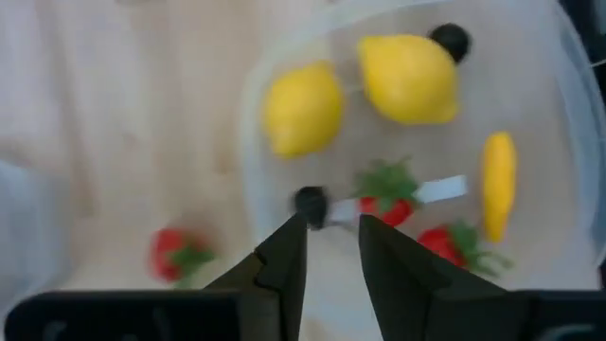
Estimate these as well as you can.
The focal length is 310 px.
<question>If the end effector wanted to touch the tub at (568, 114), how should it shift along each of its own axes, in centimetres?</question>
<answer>Shift 15.2cm right, 2.6cm up and 9.3cm forward.</answer>
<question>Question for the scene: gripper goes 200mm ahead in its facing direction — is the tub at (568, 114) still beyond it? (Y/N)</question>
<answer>N.</answer>
